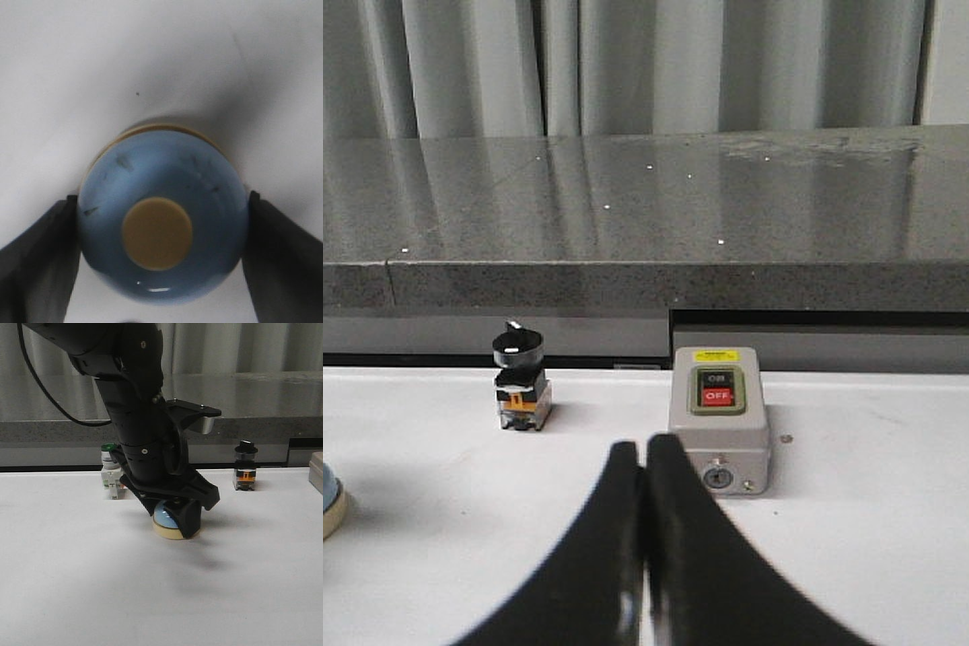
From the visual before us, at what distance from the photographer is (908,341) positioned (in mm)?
516

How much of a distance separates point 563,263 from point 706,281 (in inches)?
4.35

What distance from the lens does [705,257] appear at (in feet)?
1.65

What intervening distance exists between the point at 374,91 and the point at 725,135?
58.1 cm

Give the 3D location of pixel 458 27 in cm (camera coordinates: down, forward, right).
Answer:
(-46.4, 103.6, -29.5)

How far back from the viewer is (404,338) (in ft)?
1.84

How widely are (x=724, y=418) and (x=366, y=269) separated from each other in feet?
1.03

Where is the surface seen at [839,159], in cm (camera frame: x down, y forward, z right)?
(-20.0, 81.2, 23.6)

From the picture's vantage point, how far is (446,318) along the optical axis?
0.55 metres

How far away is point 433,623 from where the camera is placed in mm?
327

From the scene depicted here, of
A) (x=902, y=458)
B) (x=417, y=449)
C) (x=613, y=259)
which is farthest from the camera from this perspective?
(x=613, y=259)

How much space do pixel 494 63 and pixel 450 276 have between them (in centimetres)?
63.3

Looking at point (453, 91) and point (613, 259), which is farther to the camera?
point (453, 91)

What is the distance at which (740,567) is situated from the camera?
0.244 feet

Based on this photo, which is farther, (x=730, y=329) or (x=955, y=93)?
(x=955, y=93)

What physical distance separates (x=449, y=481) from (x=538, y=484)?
58mm

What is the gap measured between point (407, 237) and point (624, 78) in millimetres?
592

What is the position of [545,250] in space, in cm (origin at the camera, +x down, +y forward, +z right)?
(-5.8, 52.9, -8.0)

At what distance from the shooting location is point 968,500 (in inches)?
15.38

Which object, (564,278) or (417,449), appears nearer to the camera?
(417,449)

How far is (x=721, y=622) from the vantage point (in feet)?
0.21

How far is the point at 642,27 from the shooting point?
1.02m

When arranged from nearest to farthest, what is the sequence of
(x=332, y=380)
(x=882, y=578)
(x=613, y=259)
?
(x=882, y=578) < (x=613, y=259) < (x=332, y=380)
